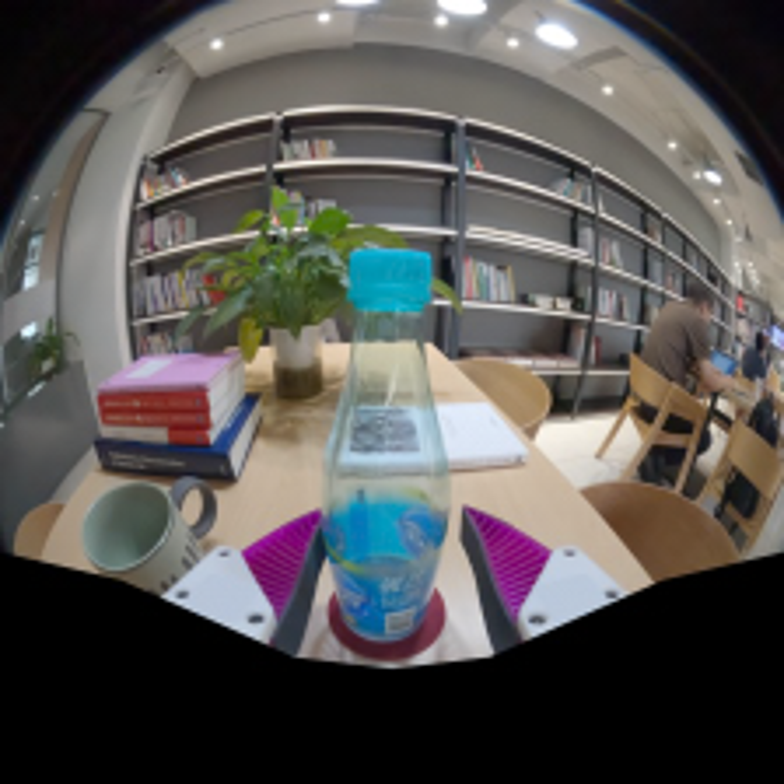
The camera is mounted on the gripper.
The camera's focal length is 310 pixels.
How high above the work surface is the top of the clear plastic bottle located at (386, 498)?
The top of the clear plastic bottle located at (386, 498) is 227 millimetres above the work surface.
